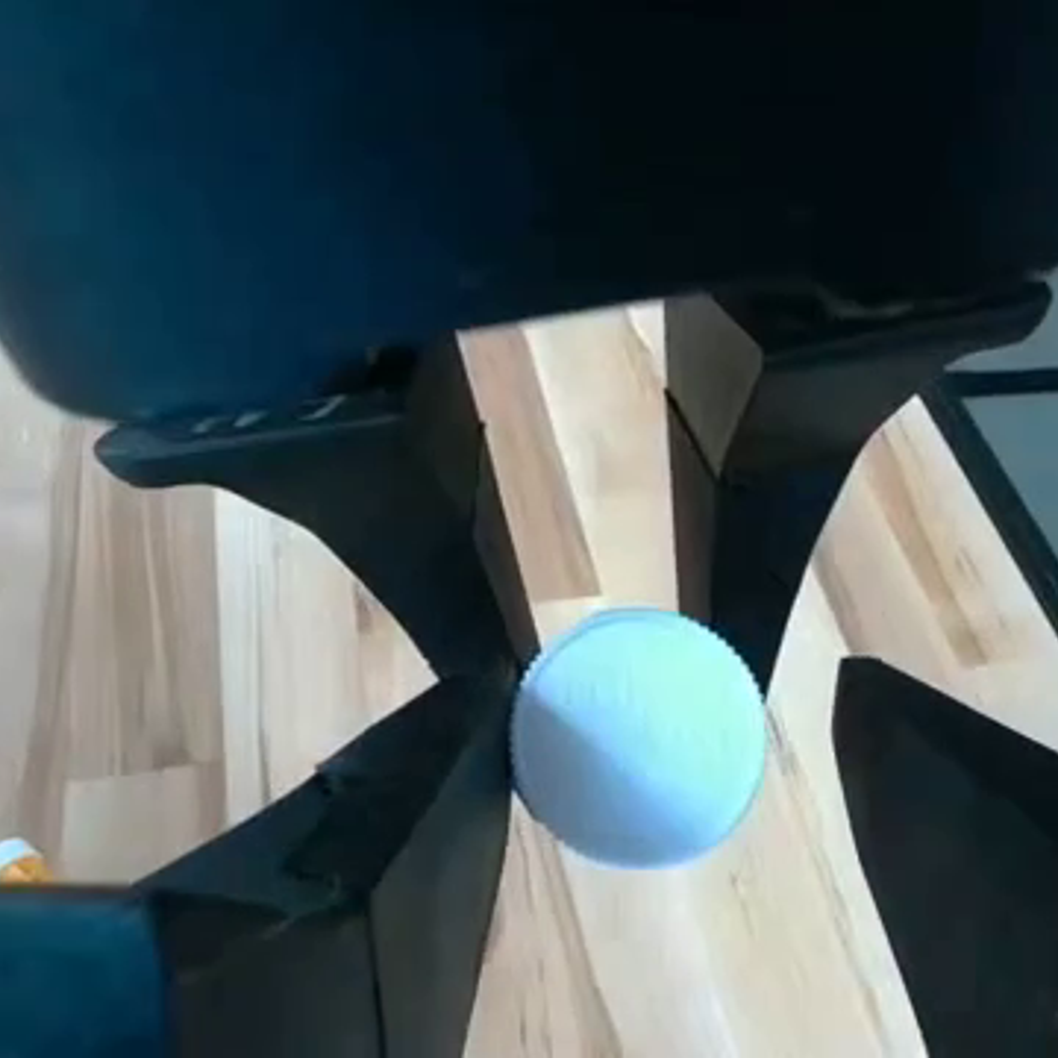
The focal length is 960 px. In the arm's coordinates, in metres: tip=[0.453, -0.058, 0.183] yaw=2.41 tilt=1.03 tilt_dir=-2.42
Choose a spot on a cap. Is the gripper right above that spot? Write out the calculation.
Cap: at (636, 739)
Going straight down, the gripper lands at: (693, 702)
Error right in the picture ≈ -0.009 m
Error up in the picture ≈ -0.009 m
Picture right, in the arm's axes = (cos(yaw), sin(yaw)) = (cos(2.41), sin(2.41)) = (-0.744, 0.668)
Picture up, in the arm's axes = (-sin(yaw), cos(yaw)) = (-0.668, -0.744)
Move = error right × picture right + error up × picture up = -0.009 × (-0.744, 0.668) + (-0.009) × (-0.668, -0.744) = (0.013, 0.001) m
Goal = tip + move = (0.453, -0.058) + (0.013, 0.001) = (0.466, -0.057) m
Length of the move = √(0.013² + 0.001²) = 0.013 m
Lined up (within 0.02 m)? 0.013 < 0.02, so yes
